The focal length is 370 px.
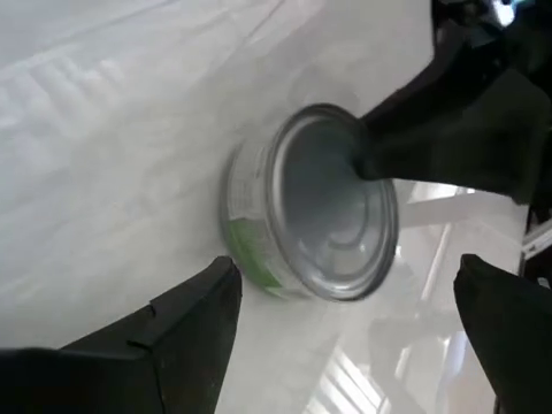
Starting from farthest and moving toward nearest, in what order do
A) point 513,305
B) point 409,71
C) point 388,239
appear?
point 409,71, point 388,239, point 513,305

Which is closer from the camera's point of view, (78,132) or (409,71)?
(78,132)

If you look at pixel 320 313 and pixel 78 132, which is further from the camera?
pixel 320 313

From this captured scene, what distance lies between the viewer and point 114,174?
14.2 centimetres

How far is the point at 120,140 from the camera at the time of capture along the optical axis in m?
0.145

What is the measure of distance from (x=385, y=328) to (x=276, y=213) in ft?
0.513

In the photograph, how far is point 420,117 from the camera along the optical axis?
0.177 meters

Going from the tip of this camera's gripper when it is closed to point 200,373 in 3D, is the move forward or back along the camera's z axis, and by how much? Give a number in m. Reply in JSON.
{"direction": "back", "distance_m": 0.030}

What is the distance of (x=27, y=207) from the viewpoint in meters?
0.122

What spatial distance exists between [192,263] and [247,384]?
0.194 feet

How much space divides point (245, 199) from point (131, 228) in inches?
1.70

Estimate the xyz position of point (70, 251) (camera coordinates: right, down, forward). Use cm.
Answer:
(-6.6, 1.4, 12.7)

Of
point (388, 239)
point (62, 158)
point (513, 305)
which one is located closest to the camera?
point (513, 305)

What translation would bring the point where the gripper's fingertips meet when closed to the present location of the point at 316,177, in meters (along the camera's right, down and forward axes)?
(-0.004, -0.032, 0.040)

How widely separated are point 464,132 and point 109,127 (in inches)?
5.39

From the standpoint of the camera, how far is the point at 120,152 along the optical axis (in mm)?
145

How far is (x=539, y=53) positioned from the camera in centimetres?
13.9

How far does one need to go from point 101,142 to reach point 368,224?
110mm

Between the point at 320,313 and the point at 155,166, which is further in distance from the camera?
the point at 320,313

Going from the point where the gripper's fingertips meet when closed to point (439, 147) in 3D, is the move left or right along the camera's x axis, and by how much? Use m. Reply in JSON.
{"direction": "right", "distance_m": 0.048}

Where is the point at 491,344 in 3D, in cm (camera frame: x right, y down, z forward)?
(5.1, 3.2, 8.2)

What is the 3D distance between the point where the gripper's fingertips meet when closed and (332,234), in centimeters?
4.1

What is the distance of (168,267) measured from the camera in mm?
149

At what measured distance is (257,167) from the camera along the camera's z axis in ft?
0.452

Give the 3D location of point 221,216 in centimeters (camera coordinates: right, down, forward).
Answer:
(-2.4, 0.4, 17.0)

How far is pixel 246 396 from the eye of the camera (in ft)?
0.532
